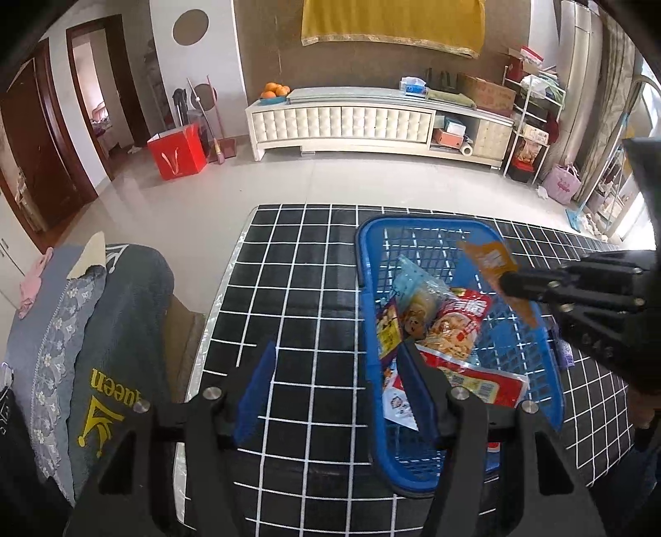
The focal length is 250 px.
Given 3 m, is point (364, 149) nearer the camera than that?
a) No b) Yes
b
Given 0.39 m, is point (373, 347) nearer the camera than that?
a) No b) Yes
b
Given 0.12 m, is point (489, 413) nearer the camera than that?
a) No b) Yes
b
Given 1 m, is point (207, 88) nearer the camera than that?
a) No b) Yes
a
